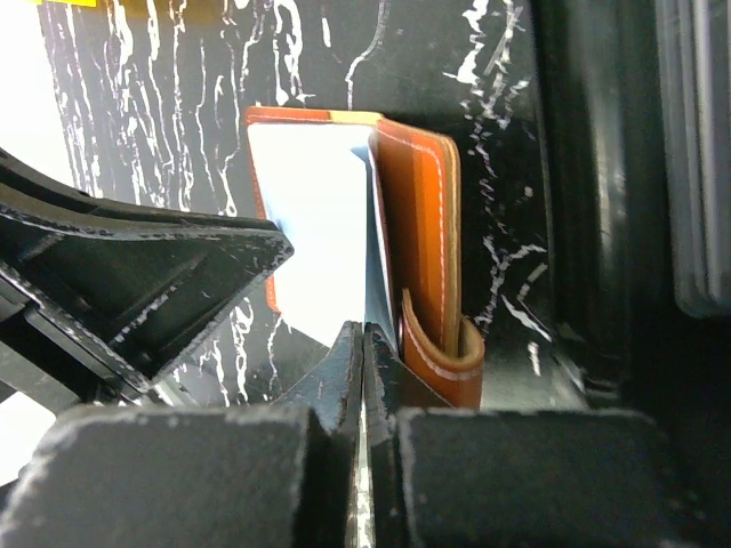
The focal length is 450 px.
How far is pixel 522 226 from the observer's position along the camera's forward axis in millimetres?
132

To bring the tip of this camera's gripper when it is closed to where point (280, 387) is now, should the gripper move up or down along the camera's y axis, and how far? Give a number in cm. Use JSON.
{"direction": "down", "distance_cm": 4.7}

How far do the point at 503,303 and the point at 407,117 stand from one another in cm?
7.1

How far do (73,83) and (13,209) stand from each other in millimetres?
376

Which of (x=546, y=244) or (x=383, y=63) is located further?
(x=383, y=63)

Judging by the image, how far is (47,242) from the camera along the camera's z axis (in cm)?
14.6

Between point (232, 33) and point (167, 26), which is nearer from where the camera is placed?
point (232, 33)

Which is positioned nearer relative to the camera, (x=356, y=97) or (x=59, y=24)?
(x=356, y=97)

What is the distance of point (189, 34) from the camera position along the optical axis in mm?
244

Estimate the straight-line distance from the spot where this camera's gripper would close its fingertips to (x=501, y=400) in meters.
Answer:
0.053

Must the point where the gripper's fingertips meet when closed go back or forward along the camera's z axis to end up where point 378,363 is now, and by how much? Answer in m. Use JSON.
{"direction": "back", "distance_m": 0.044}

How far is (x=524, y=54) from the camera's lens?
0.119 metres

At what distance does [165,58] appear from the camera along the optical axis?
273 millimetres

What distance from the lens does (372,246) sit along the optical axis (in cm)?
14.7

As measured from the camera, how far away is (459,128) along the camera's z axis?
0.139 m

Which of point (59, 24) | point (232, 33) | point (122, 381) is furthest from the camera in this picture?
point (59, 24)

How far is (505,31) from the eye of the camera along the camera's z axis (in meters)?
0.121

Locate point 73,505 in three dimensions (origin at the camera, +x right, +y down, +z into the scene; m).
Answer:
(-0.020, 0.016, 0.030)

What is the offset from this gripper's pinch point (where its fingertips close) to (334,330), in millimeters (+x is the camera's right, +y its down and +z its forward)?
(-15, 4, 55)

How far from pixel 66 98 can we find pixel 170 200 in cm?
24.6

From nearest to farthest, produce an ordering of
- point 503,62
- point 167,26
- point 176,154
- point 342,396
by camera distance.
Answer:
point 342,396
point 503,62
point 167,26
point 176,154

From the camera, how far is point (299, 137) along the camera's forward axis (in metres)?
0.178

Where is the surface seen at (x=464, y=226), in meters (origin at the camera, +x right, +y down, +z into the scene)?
(0.031, -0.017, 0.147)

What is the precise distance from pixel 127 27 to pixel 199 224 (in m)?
0.214

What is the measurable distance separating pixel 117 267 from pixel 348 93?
10.8cm

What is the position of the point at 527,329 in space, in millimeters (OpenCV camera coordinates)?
(49, 16, 140)

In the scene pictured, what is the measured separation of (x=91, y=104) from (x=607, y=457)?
482 mm
